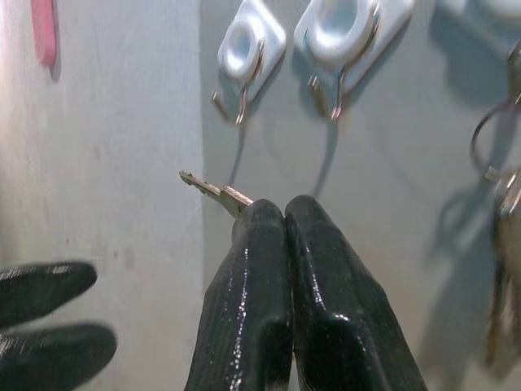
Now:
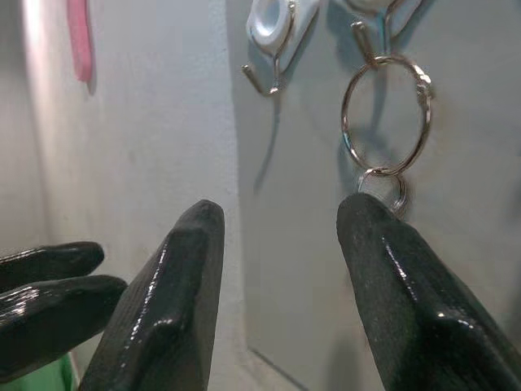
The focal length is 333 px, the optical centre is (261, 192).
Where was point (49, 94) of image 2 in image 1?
[4, 70]
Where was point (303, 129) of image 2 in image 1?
[265, 159]
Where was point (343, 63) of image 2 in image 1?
[303, 107]
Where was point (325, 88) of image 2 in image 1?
[286, 126]
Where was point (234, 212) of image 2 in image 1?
[198, 224]
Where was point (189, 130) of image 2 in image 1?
[157, 138]
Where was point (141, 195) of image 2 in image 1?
[104, 193]
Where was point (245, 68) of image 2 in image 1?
[214, 92]
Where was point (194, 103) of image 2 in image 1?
[164, 112]
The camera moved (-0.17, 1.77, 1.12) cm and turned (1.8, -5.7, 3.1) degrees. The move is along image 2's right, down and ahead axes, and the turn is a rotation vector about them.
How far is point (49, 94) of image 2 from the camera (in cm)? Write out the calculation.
In image 1: (4, 70)
Lens distortion: small
Corrected for the turn = (4, 70) rotated by (-1.8, 5.7, -3.1) degrees = (50, 102)
Parallax in y = 102 - 94 = 8 px, too small to triangulate
Estimated depth ≈ 78.4 cm
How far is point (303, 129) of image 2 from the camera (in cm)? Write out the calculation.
In image 1: (265, 159)
Lens distortion: small
Corrected for the turn = (265, 159) rotated by (-1.8, 5.7, -3.1) degrees = (297, 168)
Parallax in y = 168 - 129 = 39 px
Pixels from centre = 168 - 192 = -24 px
Depth = (focal length × move down - pixels from centre × move ahead) / parallax = (333 × 1.77 - (-24) × 1.12) / 39 = (589.41 - (-26.88)) / 39 = 616.29 / 39 = 15.8 cm
